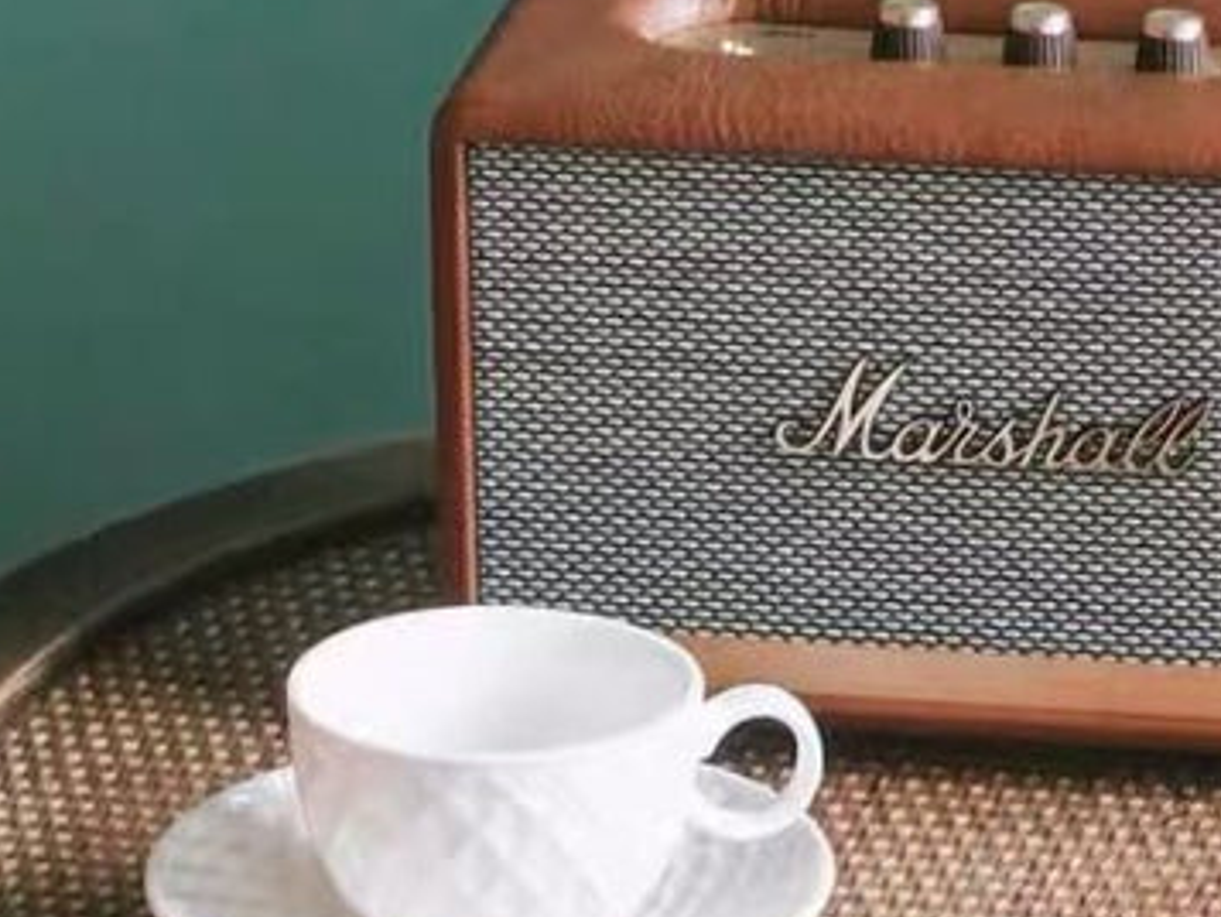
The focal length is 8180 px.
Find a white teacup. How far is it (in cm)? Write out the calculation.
Location: (514, 778)
Edges: (302, 785), (815, 764)
Size in the image = √((815 − 302)² + (785 − 764)²) = 513 px
Actual size ≈ 11.3 cm
Distance from the camera = focal length × actual size ÷ size in the image = 8180 × 11.3 ÷ 513 = 180.2 cm
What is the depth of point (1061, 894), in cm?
188.2
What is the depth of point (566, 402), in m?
1.90
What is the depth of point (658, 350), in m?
1.89
